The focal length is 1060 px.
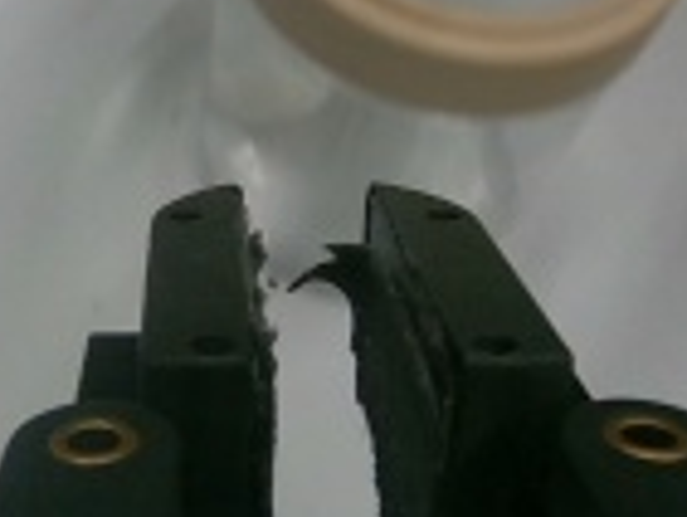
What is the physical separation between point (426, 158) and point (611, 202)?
0.092m

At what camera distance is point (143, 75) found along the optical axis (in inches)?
10.32

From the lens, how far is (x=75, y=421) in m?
0.076

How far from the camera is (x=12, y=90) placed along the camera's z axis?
253mm

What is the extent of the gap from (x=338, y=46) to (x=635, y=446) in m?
0.107

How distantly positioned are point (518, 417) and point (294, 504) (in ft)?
0.485

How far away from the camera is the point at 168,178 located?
0.824ft

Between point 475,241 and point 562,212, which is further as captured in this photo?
point 562,212

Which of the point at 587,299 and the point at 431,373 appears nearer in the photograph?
the point at 431,373

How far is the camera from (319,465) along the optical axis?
22.7cm

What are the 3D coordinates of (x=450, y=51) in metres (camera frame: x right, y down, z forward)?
(0.016, -0.031, 0.165)

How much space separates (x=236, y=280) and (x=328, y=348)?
0.477 feet

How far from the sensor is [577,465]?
0.246ft

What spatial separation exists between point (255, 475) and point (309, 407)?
0.494 feet

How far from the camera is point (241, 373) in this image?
0.268 feet

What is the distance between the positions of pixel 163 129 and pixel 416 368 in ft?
0.580

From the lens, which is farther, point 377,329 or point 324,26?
point 324,26

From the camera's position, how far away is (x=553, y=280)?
25.9 cm

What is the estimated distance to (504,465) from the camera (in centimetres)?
8.3

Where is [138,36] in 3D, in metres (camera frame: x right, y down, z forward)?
(-0.053, -0.056, 0.267)

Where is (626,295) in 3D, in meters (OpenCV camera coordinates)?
(0.067, 0.009, 0.262)

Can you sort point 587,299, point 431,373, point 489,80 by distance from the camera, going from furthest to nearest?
1. point 587,299
2. point 489,80
3. point 431,373

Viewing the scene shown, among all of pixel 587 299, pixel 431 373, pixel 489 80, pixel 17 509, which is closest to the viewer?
pixel 17 509
